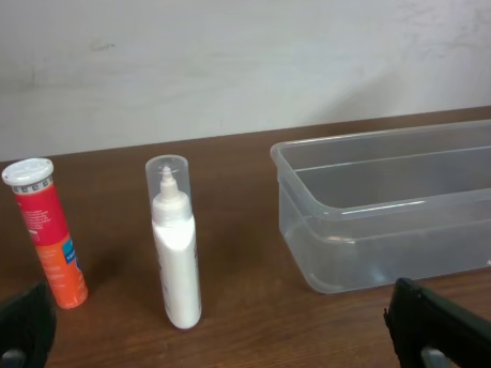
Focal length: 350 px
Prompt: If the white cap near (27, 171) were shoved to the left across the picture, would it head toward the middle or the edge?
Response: The edge.

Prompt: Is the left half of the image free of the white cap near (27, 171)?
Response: No.

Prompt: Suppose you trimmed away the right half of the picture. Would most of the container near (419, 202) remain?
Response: No.

